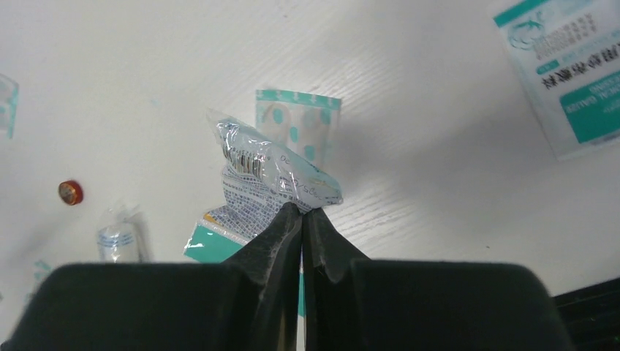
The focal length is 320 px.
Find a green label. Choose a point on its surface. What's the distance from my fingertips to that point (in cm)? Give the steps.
Where the fingertips would meet: pixel (302, 212), depth ≈ 14.9 cm
Green label: pixel (591, 104), depth ≈ 18.6 cm
Forward = object depth - fingertip depth = 18.6 - 14.9 = 3.7 cm
Right of the fingertips ≈ 17.2 cm
Down from the fingertips ≈ -6.0 cm
Straight-line distance = sqrt(forward^2 + right^2 + down^2) = sqrt(3.7^2 + 17.2^2 + (-6.0)^2) = 18.6 cm
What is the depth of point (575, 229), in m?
0.203
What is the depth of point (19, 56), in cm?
30.9
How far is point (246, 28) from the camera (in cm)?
23.7
